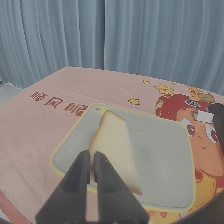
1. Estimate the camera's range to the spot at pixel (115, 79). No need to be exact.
around 0.43 m
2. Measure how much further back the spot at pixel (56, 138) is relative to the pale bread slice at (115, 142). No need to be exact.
around 0.08 m
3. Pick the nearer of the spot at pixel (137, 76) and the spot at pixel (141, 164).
the spot at pixel (141, 164)
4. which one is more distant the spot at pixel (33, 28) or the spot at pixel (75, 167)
the spot at pixel (33, 28)
